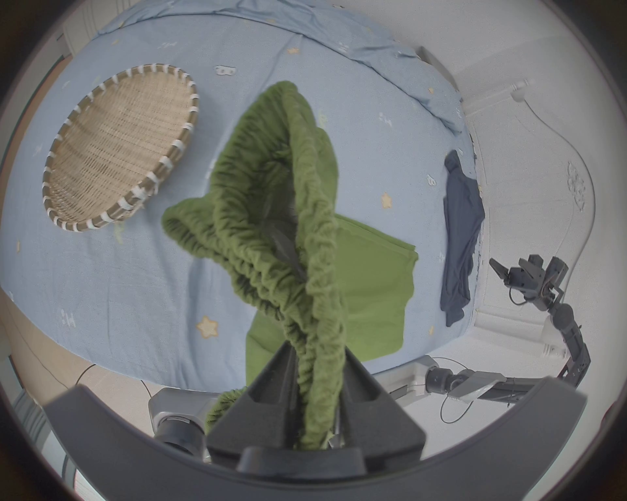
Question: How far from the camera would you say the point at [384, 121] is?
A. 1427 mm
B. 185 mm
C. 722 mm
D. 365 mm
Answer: D. 365 mm

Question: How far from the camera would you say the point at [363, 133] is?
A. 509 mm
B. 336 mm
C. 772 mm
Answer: B. 336 mm

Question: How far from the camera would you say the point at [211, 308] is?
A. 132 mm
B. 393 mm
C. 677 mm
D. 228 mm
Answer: D. 228 mm

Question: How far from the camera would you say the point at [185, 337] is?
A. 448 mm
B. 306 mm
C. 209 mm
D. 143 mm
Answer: C. 209 mm

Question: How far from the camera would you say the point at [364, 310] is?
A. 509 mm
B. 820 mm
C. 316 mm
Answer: C. 316 mm

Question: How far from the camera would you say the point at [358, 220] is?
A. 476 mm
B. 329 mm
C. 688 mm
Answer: B. 329 mm

